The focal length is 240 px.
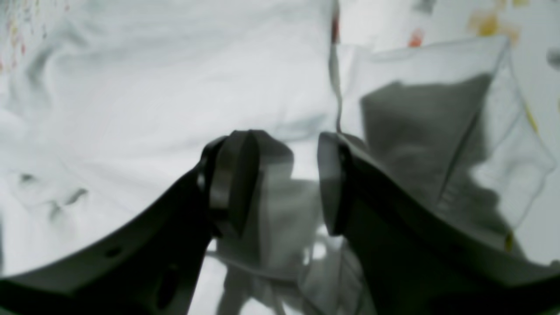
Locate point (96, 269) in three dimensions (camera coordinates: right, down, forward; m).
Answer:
(-0.039, 0.023, 0.050)

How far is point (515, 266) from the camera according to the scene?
48mm

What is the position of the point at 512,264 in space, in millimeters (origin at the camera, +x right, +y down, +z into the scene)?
(48, 22, 48)

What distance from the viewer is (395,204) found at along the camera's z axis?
2.69 inches

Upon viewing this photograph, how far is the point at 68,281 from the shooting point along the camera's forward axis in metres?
0.046

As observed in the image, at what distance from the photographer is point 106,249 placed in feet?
0.185

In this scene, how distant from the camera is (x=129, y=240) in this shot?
2.34 inches

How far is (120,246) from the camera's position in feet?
0.190

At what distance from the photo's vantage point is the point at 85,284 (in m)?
0.045

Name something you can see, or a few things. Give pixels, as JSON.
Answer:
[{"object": "shirt", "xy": [153, 65]}]

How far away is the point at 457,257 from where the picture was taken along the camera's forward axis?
0.167 feet
